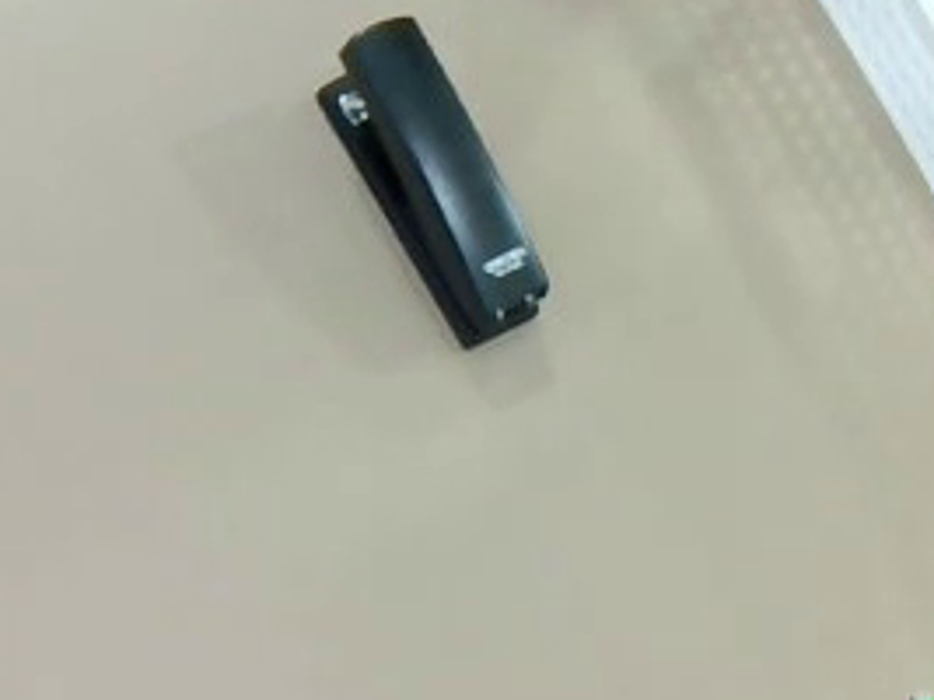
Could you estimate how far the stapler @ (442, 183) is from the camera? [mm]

about 435 mm

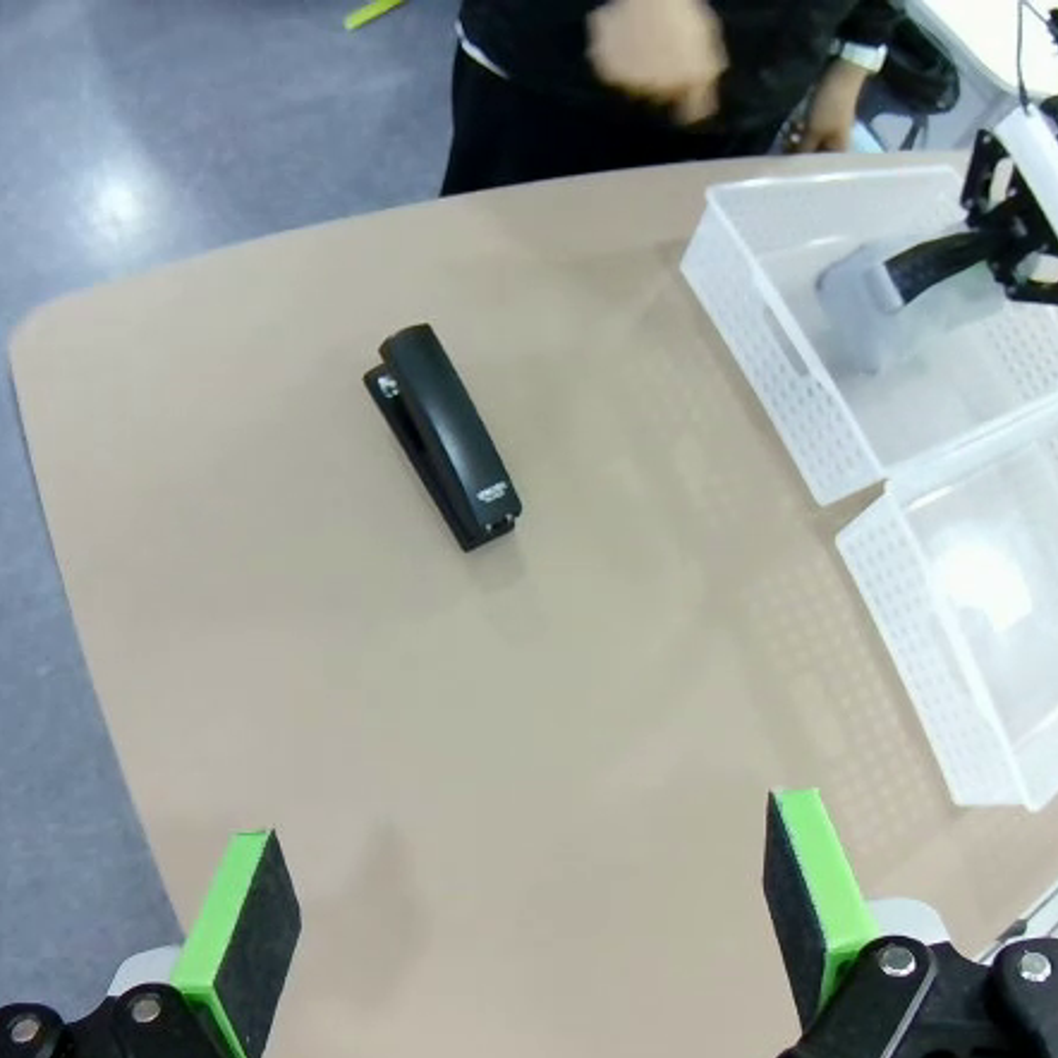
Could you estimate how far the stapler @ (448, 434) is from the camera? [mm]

about 434 mm

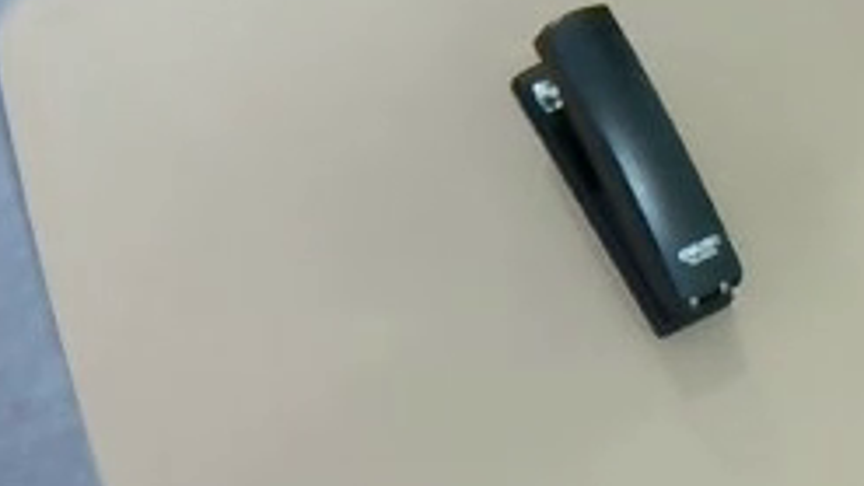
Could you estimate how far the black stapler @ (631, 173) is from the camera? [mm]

about 435 mm

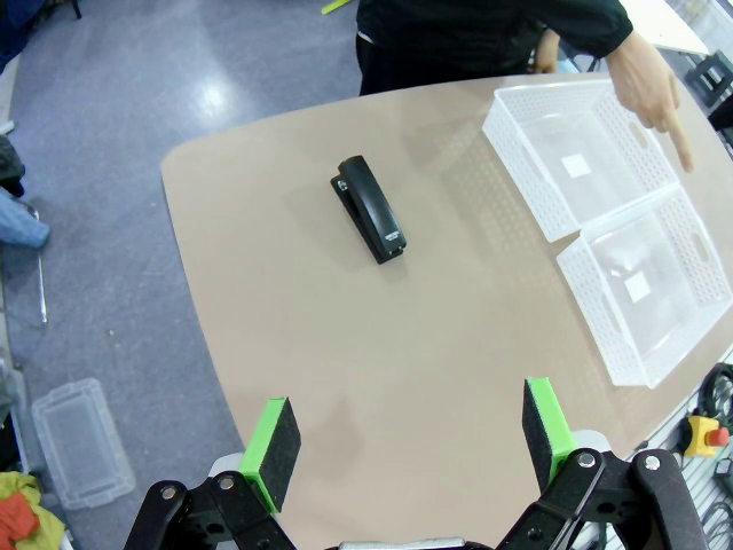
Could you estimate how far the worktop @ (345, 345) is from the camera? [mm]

about 435 mm

